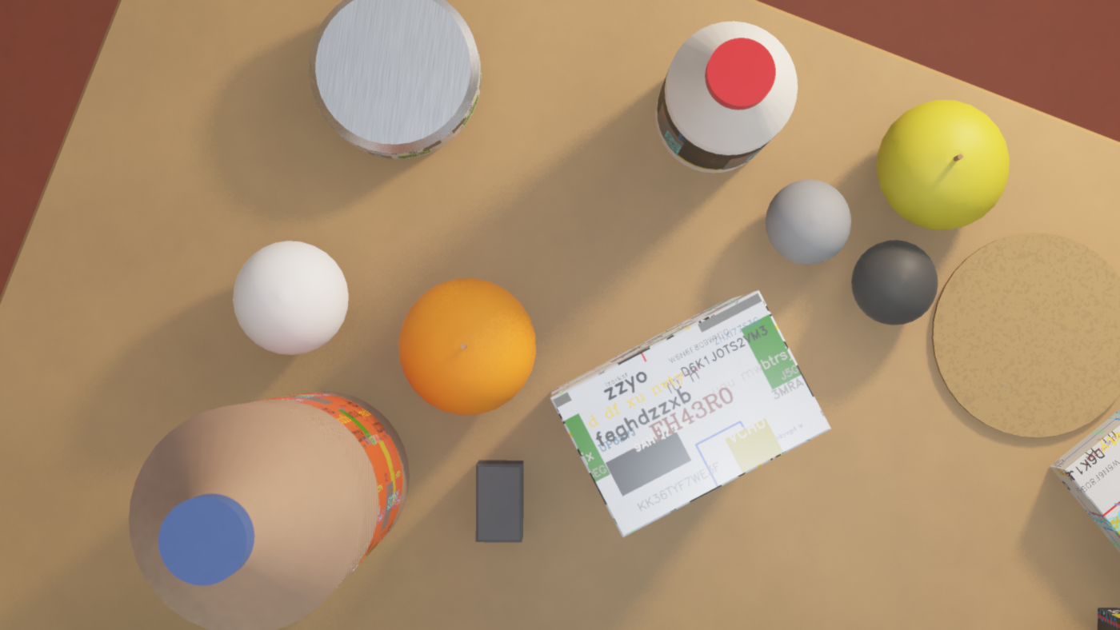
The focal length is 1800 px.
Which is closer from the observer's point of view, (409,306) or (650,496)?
(650,496)

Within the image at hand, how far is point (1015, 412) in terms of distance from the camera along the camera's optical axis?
0.917 m

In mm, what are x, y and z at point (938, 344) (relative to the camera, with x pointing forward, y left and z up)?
(917, -193, -15)

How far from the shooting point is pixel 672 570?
919 millimetres

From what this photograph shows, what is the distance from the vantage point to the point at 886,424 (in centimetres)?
92.1

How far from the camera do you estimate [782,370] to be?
749mm

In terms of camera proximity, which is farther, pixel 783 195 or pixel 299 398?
pixel 783 195

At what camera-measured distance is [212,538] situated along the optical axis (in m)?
0.609

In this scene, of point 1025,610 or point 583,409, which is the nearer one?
point 583,409

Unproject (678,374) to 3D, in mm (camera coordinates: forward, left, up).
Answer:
(749, -49, -25)

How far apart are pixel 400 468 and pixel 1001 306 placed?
31.6cm

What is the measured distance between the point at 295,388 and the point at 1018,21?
1.122 m

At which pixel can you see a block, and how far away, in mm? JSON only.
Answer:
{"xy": [499, 501], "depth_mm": 886}

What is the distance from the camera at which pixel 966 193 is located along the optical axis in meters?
0.867

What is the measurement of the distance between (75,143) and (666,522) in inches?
14.19

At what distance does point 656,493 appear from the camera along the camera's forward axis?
748 mm

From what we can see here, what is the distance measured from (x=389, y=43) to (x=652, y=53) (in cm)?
13.7

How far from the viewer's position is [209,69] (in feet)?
3.033
